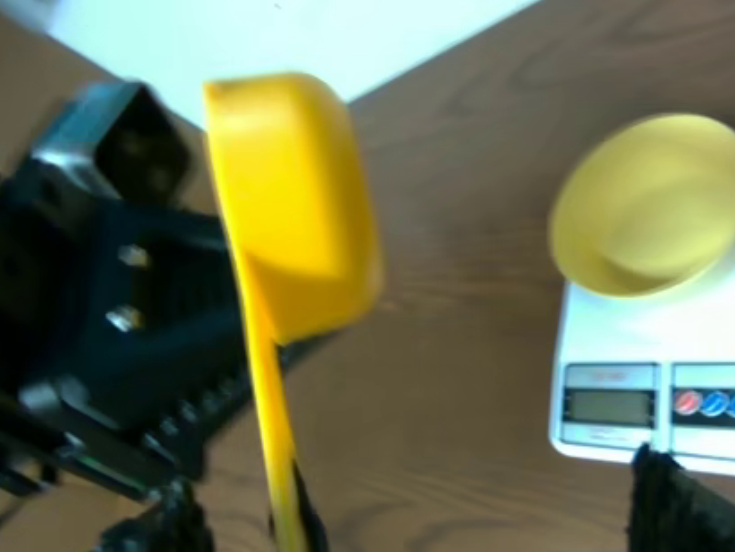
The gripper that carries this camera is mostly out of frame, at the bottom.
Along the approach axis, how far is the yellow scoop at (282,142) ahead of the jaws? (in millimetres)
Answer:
Approximately 43 mm.
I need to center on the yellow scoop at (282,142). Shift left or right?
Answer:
For the yellow scoop at (282,142), it's left.
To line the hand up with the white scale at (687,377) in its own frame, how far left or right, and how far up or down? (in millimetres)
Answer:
The alignment correction needed for the white scale at (687,377) in the gripper's frame is 171 mm to the right and 105 mm down.
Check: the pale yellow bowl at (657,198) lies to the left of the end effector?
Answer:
no
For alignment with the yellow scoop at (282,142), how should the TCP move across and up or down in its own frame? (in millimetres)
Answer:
It's 22 mm to the left and 55 mm up in the gripper's frame.
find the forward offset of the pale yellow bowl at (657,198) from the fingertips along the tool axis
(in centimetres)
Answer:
Looks like 30.6 cm.
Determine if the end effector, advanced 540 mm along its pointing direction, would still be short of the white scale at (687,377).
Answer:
no
